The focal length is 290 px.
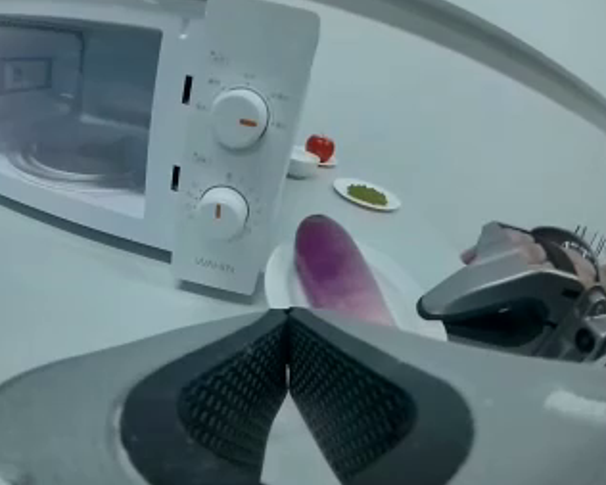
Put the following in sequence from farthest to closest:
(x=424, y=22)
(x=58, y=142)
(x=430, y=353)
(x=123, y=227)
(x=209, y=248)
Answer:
(x=424, y=22), (x=58, y=142), (x=123, y=227), (x=209, y=248), (x=430, y=353)

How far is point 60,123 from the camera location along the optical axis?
1.276ft

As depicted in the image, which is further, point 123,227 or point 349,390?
point 123,227

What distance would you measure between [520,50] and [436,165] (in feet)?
2.587

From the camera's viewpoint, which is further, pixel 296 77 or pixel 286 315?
pixel 296 77

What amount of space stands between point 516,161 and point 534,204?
0.401 metres

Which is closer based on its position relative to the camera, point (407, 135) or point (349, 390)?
point (349, 390)

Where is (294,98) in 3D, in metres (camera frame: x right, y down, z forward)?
(-0.006, -0.097, 0.179)

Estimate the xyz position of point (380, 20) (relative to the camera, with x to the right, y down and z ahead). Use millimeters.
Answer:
(368, -978, 1029)

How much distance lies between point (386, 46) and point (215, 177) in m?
1.301

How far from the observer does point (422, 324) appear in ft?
0.671

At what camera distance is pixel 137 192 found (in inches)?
12.04

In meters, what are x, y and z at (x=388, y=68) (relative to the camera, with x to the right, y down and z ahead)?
(0.411, -0.792, 1.154)

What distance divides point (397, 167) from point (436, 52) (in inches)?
24.15

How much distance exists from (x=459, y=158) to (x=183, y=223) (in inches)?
62.87

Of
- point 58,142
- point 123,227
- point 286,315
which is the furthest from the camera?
point 58,142

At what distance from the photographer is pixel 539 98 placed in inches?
50.58

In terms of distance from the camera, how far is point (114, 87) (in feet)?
1.383

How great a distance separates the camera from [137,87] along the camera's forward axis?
428mm

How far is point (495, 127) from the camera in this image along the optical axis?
1.360m

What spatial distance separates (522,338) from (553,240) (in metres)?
0.088

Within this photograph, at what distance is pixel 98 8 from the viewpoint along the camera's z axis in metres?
0.155

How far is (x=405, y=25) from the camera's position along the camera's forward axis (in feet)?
3.441
